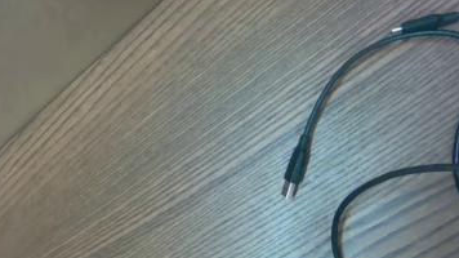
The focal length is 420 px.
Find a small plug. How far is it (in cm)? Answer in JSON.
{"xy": [294, 172], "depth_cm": 32.7}
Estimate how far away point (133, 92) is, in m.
0.396
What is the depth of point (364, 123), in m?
0.311
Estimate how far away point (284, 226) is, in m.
0.332
